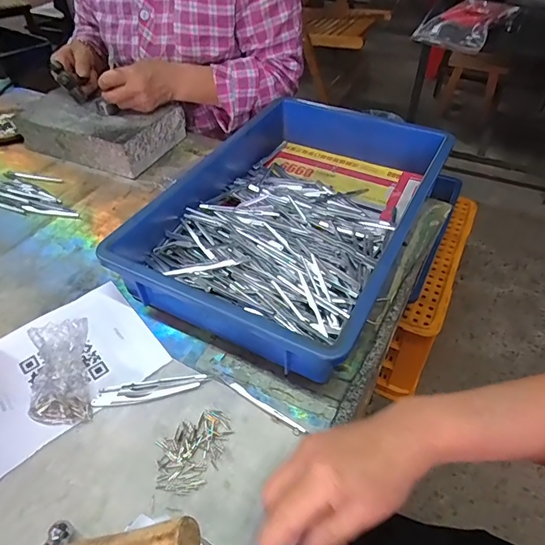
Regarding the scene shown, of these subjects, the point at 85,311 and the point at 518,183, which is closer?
the point at 85,311

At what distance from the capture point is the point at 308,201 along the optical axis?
59.4 cm

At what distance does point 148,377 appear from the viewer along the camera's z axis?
1.433 ft

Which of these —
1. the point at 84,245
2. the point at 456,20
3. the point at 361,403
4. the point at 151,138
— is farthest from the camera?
the point at 456,20

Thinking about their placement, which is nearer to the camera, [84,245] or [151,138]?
[84,245]

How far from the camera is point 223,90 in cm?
72.5

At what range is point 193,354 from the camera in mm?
461

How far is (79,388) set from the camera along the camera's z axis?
423mm

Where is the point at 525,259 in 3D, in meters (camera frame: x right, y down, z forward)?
(0.721, -0.036, 1.240)

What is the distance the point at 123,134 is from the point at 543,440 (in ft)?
2.07

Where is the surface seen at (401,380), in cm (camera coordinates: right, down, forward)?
(28.2, 23.7, 95.6)

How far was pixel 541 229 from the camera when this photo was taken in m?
1.31

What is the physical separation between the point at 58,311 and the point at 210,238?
190mm

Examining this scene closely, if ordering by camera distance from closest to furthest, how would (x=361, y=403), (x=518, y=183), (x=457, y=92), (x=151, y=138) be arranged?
(x=361, y=403)
(x=151, y=138)
(x=518, y=183)
(x=457, y=92)

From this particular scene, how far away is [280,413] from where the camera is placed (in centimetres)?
41.2

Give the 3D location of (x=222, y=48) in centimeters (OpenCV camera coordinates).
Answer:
(-8.2, -37.1, 72.2)

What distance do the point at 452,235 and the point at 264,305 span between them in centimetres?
70.5

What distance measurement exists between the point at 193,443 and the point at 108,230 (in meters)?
0.32

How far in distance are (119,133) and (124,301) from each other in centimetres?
29.5

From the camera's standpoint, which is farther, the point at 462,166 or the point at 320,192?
the point at 462,166

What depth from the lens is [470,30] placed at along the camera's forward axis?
1056mm

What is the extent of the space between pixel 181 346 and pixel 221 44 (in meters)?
0.52

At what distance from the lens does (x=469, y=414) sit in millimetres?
294
